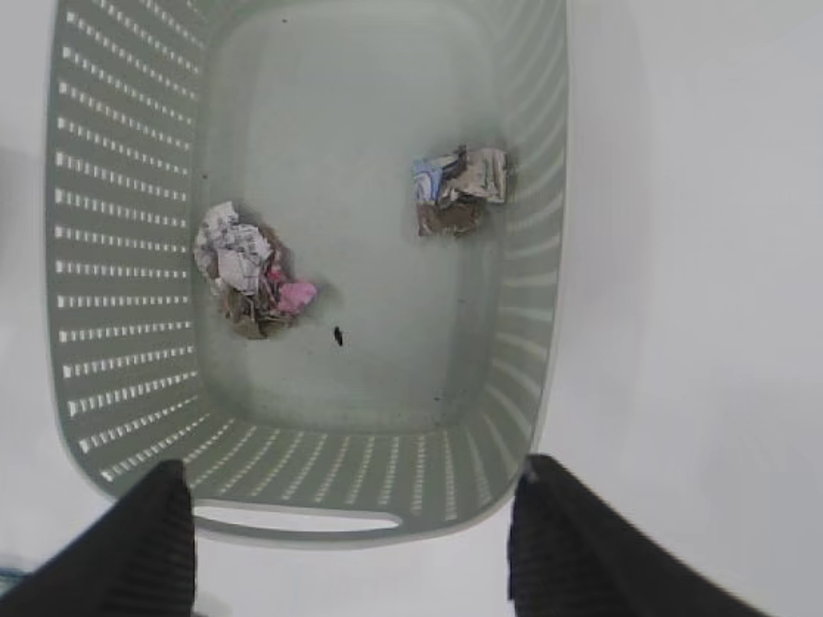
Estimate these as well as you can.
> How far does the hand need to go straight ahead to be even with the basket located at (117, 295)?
About 0.146 meters, forward only.
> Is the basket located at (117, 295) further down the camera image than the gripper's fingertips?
No.
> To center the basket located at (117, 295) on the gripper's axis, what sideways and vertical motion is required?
The gripper should go 0.081 meters to the left and 0.025 meters down.
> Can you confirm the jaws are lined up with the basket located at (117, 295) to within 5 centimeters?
no
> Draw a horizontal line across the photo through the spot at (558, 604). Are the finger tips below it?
No.
